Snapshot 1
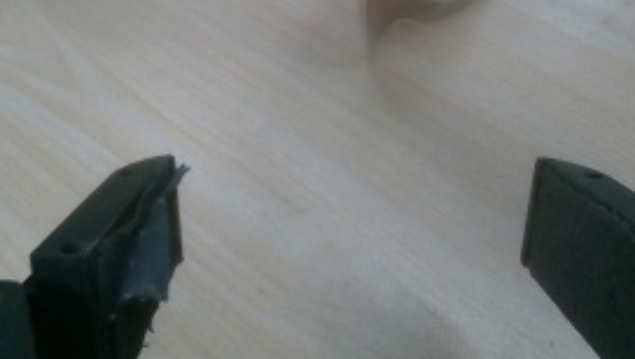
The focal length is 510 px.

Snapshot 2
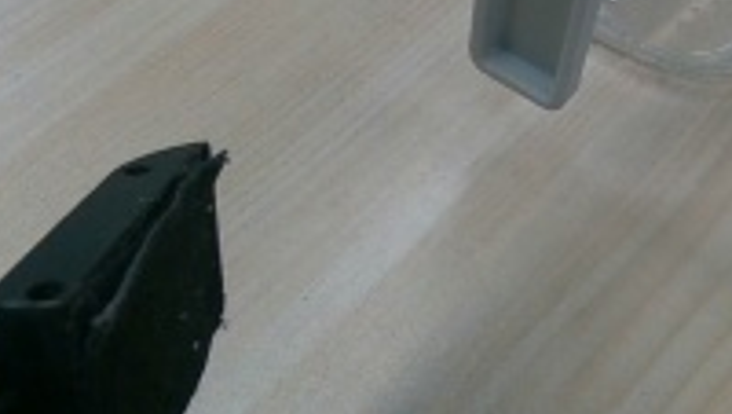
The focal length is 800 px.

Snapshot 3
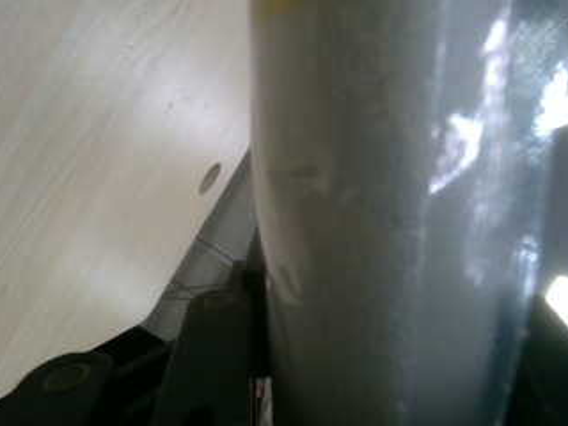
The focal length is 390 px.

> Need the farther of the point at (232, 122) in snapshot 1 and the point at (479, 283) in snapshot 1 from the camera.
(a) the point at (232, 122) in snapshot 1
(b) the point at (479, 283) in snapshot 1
a
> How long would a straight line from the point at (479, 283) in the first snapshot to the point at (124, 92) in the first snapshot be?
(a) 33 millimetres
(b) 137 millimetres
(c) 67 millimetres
b
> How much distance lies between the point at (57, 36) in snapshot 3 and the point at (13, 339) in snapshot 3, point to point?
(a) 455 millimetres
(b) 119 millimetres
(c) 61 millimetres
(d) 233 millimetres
d
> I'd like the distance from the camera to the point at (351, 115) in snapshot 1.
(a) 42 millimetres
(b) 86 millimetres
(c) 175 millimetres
c
